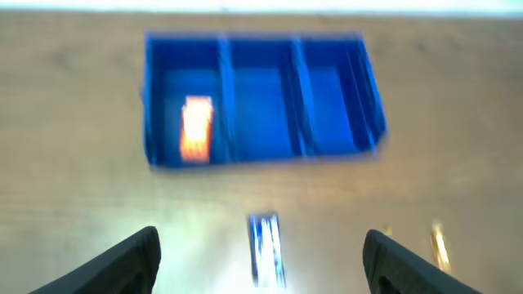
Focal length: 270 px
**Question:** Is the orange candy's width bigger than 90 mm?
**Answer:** No.

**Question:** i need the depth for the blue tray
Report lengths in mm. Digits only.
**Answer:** 385

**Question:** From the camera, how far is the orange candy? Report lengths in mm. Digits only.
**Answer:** 340

